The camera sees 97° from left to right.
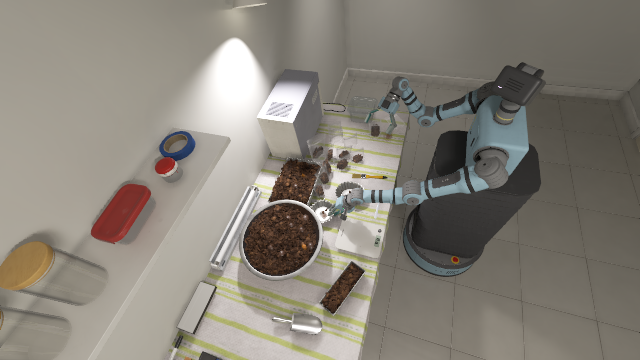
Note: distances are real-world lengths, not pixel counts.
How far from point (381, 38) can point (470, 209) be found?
2.187 m

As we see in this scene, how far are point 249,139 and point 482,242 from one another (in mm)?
1418

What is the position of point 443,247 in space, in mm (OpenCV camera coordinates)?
(770, 421, 1781)

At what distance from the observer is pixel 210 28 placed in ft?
3.726

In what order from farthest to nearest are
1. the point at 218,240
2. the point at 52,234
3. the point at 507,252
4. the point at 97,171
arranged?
1. the point at 507,252
2. the point at 218,240
3. the point at 97,171
4. the point at 52,234

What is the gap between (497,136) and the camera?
1039 millimetres

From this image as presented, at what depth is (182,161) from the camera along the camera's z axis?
94.3 centimetres

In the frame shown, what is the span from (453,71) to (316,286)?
2664 mm

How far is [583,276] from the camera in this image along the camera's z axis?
1.882m

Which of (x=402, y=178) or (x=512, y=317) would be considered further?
(x=402, y=178)

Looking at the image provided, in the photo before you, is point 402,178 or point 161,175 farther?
point 402,178

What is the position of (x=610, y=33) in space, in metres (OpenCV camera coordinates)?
(2.315, -1.168, 2.276)

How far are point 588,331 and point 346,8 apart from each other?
3.073 m

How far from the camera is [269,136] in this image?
1.625 metres

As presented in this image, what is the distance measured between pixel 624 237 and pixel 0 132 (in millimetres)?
3159

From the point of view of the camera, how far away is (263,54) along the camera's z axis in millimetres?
1542

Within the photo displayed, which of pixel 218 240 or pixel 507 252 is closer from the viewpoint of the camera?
pixel 218 240

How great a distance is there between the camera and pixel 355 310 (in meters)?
1.242

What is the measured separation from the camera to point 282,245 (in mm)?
1351

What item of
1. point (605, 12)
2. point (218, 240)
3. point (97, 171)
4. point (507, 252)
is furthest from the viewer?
point (605, 12)

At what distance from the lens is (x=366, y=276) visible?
1.316 metres

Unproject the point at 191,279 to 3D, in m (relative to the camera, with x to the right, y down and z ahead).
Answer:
(-0.593, 0.459, 1.318)

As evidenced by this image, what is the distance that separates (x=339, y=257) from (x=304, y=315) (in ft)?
0.993
